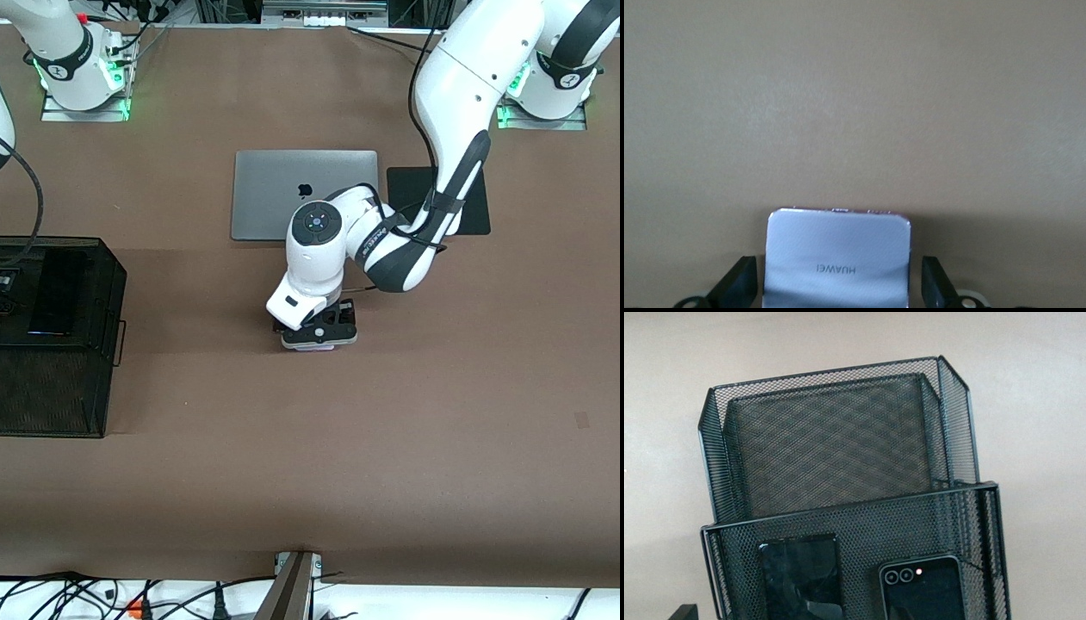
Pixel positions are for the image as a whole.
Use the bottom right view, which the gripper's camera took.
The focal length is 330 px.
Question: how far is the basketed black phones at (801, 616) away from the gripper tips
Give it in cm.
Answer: 14.0

